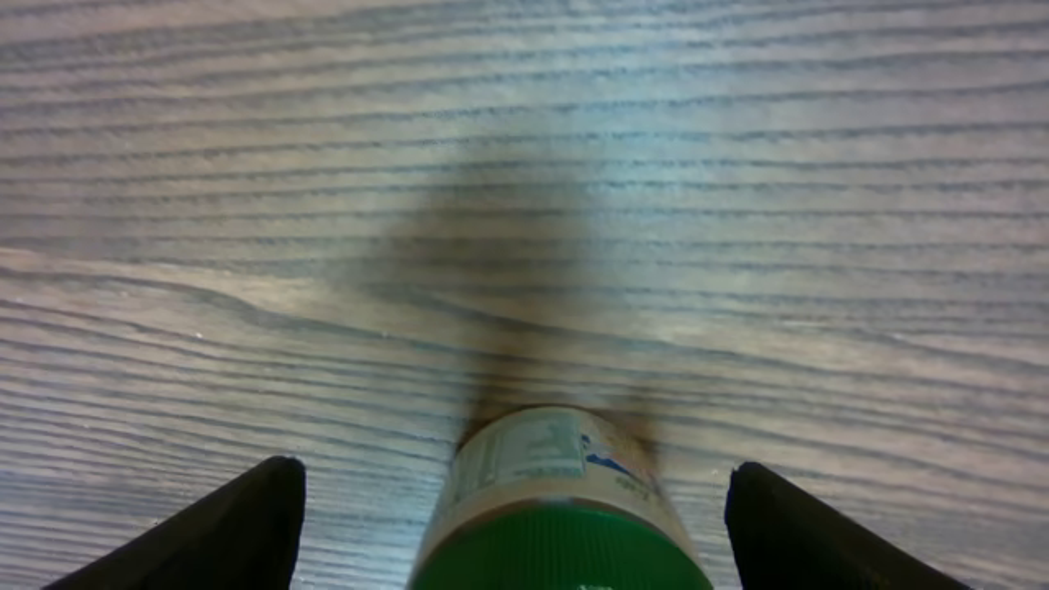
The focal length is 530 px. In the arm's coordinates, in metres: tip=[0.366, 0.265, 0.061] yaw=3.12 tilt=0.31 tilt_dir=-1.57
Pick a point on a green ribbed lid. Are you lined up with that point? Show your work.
Green ribbed lid: pixel (554, 546)
Spot straight below the gripper: (521, 383)
Gap right in the picture ≈ 0.006 m
Gap up in the picture ≈ -0.009 m
Picture right, in the arm's axes = (cos(yaw), sin(yaw)) = (cos(3.12), sin(3.12)) = (-1.000, 0.022)
Picture up, in the arm's axes = (-sin(yaw), cos(yaw)) = (-0.022, -1.000)
Move = gap right × picture right + gap up × picture up = 0.006 × (-1.000, 0.022) + (-0.009) × (-0.022, -1.000) = (-0.006, 0.009) m
Target = tip + move = (0.366, 0.265) + (-0.006, 0.009) = (0.360, 0.274) m
Distance to move = √((-0.006)² + 0.009²) = 0.011 m
Lined up (within 0.02 m)? 0.011 < 0.02, so yes
